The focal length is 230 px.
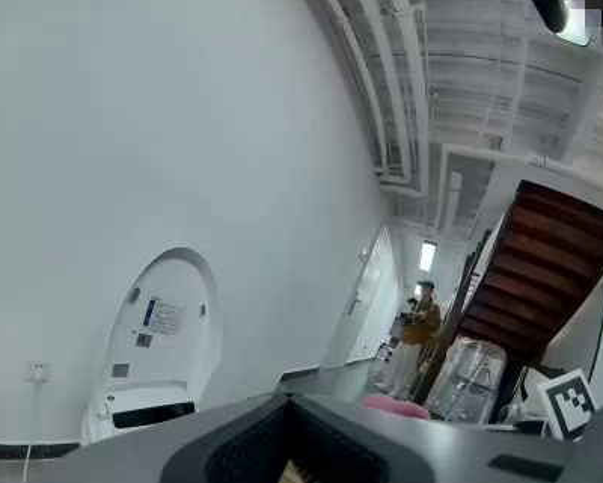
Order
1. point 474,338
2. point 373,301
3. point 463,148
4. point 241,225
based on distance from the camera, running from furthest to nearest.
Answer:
point 373,301, point 474,338, point 463,148, point 241,225

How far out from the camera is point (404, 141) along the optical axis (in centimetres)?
182.6

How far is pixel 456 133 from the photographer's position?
5.895 ft

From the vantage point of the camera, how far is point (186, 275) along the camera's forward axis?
0.686 m

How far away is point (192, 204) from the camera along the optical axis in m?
0.819

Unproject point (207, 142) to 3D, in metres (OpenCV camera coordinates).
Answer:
(-0.350, -0.388, 0.821)

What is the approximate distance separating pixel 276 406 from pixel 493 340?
3272 millimetres

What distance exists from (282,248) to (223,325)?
55.1 centimetres

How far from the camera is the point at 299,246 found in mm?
1473

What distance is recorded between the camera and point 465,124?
169.3 centimetres

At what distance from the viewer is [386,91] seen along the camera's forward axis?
1796 millimetres

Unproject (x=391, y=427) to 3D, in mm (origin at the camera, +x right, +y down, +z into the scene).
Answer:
(35, 66, 63)

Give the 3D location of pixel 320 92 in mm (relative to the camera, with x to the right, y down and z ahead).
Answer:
(125, -929, 1346)

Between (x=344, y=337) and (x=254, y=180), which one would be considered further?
(x=344, y=337)

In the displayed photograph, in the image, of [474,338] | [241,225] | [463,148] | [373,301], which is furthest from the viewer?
[373,301]

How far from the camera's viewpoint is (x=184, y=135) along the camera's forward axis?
0.738 metres

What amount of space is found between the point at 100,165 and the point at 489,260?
3.201 metres

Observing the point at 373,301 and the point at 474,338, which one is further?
the point at 373,301

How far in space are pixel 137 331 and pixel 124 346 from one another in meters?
0.058

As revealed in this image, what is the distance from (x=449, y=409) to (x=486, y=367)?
57.1 cm

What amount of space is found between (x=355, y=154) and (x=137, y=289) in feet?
5.953

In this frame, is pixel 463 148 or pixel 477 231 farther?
pixel 477 231

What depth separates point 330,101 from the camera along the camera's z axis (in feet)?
4.766
